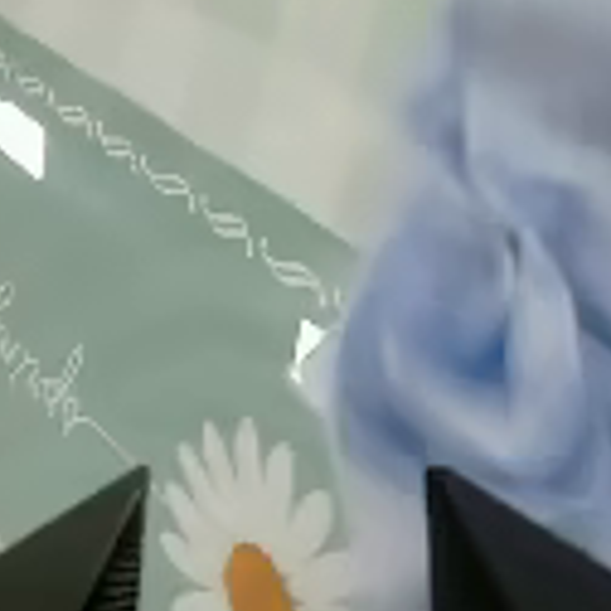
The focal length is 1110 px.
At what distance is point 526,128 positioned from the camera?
263 mm

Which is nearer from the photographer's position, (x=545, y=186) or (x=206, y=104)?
(x=545, y=186)

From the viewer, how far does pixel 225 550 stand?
40.4 centimetres

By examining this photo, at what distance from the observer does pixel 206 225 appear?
379mm

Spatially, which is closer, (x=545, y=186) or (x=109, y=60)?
(x=545, y=186)

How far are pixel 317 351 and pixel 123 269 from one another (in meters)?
0.122

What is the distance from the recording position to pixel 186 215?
389 mm

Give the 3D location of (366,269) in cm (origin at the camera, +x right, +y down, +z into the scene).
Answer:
(1.7, -1.0, 31.6)

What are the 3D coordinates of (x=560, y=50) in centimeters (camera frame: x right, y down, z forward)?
(5.7, -5.7, 24.9)

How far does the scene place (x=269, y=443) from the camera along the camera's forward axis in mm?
370

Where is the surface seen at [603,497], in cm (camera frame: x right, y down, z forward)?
(7.1, 4.5, 26.6)

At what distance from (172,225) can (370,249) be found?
108 mm

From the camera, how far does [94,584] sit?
0.503 ft

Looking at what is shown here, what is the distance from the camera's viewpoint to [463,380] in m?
0.292

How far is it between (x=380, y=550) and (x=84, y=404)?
0.628 feet

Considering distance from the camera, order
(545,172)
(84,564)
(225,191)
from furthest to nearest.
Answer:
(225,191)
(545,172)
(84,564)

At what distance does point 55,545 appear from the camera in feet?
0.507

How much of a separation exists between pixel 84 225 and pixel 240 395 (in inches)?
4.68

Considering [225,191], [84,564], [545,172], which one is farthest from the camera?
[225,191]

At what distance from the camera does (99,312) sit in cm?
45.5

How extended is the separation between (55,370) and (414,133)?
0.857ft

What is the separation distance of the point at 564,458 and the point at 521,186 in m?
0.066
